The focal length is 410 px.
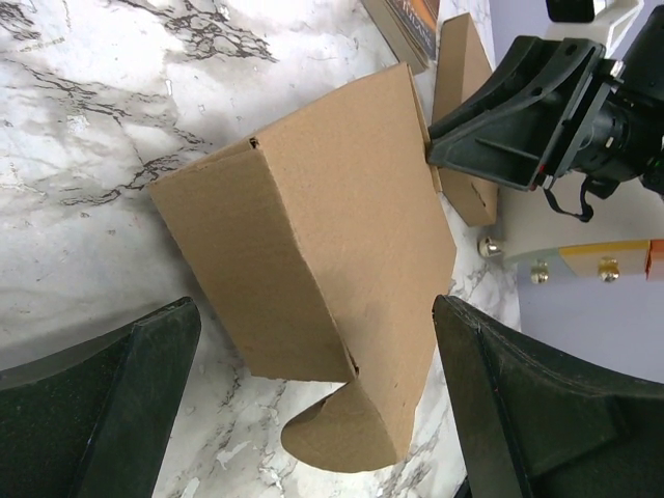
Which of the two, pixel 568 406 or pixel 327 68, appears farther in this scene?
pixel 327 68

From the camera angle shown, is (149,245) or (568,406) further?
(149,245)

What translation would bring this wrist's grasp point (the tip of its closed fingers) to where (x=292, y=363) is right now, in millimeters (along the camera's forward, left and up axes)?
(10, 10, -24)

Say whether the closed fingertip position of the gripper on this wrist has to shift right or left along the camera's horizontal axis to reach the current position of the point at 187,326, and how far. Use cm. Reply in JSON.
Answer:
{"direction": "left", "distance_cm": 4.3}

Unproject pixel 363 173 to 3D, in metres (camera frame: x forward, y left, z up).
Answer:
(0.179, -0.012, 0.035)

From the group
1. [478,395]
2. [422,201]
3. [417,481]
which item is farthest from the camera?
[417,481]

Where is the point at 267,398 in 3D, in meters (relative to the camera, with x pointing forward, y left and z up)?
(0.210, 0.036, -0.075)

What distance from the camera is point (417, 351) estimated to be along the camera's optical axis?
0.204 metres

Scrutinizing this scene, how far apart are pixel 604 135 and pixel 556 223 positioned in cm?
17.8

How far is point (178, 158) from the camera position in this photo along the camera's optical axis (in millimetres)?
177

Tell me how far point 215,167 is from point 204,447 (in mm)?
126

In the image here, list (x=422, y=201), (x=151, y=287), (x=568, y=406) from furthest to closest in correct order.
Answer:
(x=422, y=201)
(x=151, y=287)
(x=568, y=406)

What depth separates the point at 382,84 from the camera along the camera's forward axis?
21.0 centimetres

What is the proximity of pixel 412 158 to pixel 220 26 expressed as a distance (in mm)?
124

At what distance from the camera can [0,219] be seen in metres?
0.125

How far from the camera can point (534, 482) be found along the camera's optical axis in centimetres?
7.8

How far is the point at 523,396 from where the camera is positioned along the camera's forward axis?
0.082 m

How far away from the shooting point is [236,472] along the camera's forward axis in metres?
0.190

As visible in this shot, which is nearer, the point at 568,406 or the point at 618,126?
the point at 568,406

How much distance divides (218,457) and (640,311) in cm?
69.9

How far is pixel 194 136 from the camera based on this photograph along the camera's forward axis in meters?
0.184

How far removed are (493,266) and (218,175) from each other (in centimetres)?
52.2

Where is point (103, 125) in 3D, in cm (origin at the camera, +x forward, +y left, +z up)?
(15.2, 8.8, 4.9)

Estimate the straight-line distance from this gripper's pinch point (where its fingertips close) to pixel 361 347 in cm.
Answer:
2.4

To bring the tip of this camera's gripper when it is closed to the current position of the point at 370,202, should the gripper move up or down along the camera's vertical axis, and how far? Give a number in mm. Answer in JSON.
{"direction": "up", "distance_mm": 41}

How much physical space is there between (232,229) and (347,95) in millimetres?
81

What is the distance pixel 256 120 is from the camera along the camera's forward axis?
0.711 ft
